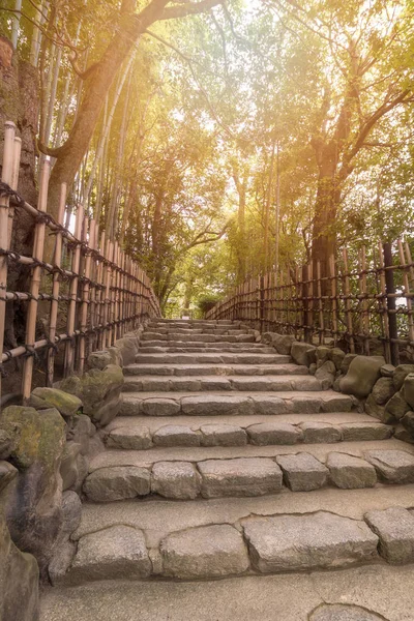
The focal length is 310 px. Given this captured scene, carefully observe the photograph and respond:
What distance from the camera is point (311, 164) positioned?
8.71 m

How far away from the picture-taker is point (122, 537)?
5.92 ft

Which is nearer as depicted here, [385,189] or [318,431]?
[318,431]

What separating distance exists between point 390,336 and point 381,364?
1.06 ft

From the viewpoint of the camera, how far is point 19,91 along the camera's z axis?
2.66 meters

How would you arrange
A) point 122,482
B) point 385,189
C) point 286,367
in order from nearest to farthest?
point 122,482
point 286,367
point 385,189

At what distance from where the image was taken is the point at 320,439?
112 inches

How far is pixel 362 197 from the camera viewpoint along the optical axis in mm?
7441

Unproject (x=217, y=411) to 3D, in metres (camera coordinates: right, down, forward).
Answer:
(0.11, 1.04, 3.23)

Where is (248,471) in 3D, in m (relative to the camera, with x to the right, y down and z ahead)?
(0.30, 1.17, 2.29)

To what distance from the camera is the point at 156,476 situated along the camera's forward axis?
219 cm

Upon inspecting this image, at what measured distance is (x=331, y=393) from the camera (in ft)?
12.1

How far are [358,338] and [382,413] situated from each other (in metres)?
1.21

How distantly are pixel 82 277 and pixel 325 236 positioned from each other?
5.61 metres

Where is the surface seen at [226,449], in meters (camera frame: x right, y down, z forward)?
(0.16, 1.18, 2.67)

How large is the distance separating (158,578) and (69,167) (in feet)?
13.1

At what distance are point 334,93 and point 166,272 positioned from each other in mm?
9812

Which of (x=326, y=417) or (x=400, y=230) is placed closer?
(x=326, y=417)

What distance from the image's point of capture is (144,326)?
7301 millimetres

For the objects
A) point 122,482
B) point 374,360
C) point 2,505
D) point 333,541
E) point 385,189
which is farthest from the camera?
point 385,189

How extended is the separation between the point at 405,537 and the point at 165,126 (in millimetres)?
11037

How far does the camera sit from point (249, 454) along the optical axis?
2.58 metres

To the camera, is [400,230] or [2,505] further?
[400,230]
